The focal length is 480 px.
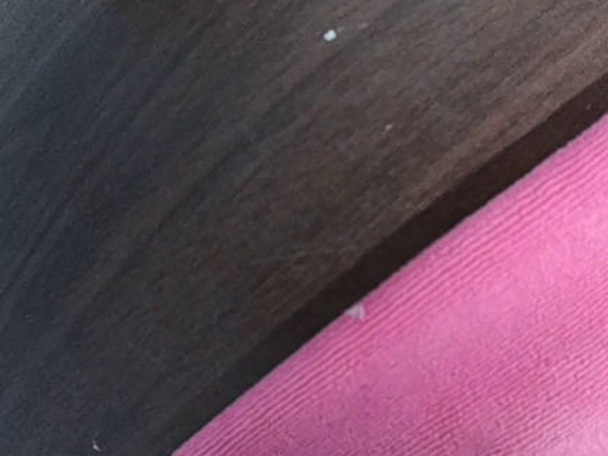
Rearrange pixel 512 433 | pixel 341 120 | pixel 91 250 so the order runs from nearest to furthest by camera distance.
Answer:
pixel 512 433 → pixel 341 120 → pixel 91 250

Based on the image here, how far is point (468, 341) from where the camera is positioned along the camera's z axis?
0.089 m

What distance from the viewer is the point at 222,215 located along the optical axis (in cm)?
11.3

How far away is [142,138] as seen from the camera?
12.2 centimetres

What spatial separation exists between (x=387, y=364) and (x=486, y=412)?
23mm

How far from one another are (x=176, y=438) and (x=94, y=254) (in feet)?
0.179

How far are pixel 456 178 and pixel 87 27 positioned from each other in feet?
0.394

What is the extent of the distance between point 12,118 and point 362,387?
142 millimetres

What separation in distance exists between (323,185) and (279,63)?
3.2cm

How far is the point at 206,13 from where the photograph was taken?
119 mm

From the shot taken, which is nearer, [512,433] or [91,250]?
[512,433]

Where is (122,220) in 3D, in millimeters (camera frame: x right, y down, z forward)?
(-49, -2, 123)

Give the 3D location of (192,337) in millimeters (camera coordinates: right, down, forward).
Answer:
(-28, 27, 114)

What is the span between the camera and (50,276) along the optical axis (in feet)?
0.431

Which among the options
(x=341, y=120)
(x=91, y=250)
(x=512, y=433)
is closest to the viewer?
(x=512, y=433)

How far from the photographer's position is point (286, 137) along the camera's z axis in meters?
0.109

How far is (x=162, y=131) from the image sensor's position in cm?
12.0

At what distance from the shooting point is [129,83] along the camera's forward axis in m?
0.125

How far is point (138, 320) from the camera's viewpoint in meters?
0.120

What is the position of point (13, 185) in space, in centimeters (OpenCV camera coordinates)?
(-9.7, -1.5, 13.9)

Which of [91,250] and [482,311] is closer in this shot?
[482,311]

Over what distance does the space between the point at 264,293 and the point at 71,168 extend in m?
0.072
